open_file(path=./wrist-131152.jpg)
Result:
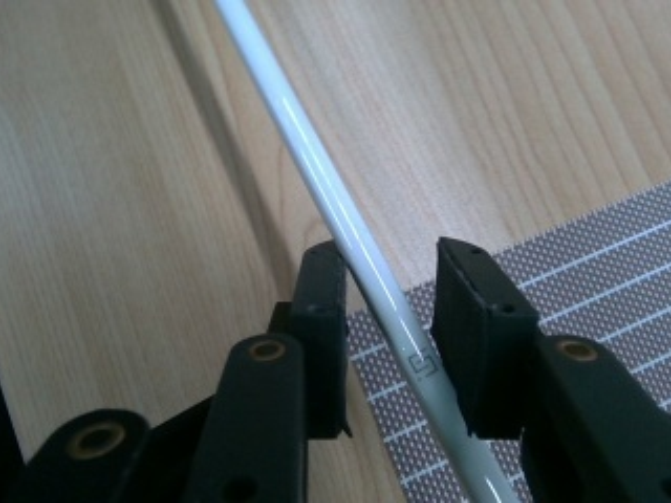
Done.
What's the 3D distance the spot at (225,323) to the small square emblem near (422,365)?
Roughly 6.8 centimeters
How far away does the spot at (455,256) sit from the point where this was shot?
Roughly 9.0 centimeters
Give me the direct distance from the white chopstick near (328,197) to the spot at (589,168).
Roughly 10.4 centimeters
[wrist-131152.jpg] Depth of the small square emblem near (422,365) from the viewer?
Roughly 8.8 centimeters
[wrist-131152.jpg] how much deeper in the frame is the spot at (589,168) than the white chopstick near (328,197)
Roughly 5.5 centimeters
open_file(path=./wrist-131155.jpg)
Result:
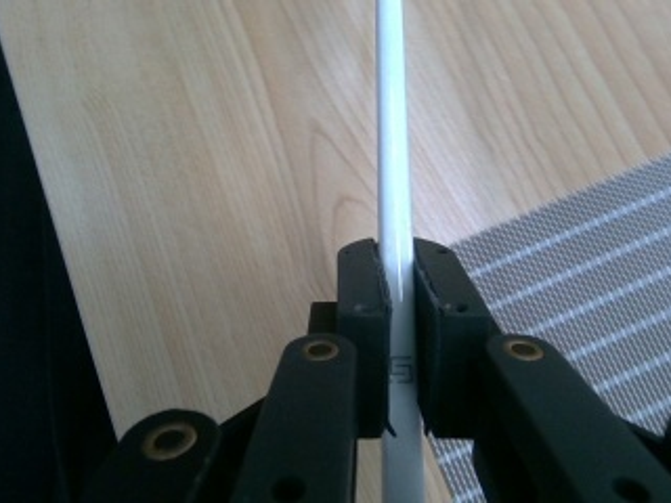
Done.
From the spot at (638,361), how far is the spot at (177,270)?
Roughly 16.0 centimeters
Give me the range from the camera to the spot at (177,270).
Roughly 16.0 centimeters
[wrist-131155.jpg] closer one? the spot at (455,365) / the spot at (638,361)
The spot at (455,365)
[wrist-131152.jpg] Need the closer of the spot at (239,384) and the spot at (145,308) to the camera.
The spot at (239,384)
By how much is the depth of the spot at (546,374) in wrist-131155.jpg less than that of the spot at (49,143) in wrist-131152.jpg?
7.6 centimeters
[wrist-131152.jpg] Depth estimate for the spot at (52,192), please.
Roughly 13.8 centimeters
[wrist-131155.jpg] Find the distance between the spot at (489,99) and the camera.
Roughly 17.0 centimeters
